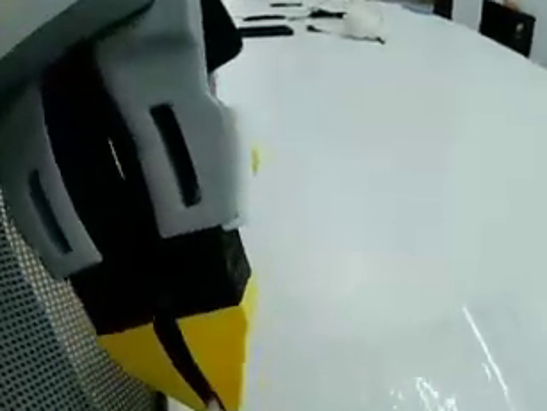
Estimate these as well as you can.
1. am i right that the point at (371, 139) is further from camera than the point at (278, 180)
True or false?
True.
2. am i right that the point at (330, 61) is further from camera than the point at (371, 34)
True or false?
False.
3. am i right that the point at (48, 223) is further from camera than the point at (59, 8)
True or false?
True.
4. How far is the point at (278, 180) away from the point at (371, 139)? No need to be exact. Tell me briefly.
Just about 14 cm.
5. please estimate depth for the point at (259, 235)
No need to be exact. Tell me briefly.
28 cm, roughly.
